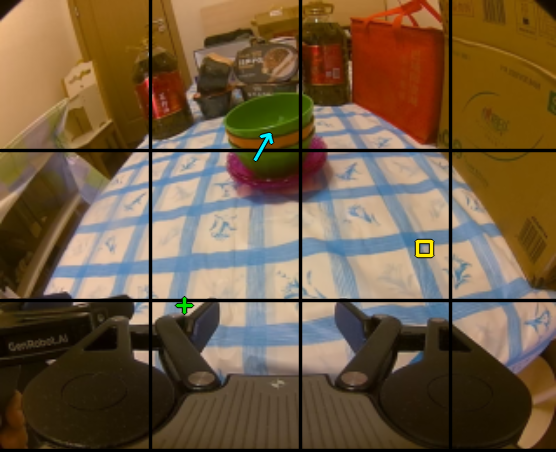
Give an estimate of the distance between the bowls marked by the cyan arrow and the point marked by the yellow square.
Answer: 10.6 in.
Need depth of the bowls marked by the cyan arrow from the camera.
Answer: 13.7 in.
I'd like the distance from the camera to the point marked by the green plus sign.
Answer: 12.3 in.
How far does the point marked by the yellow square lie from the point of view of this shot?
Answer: 12.5 in.
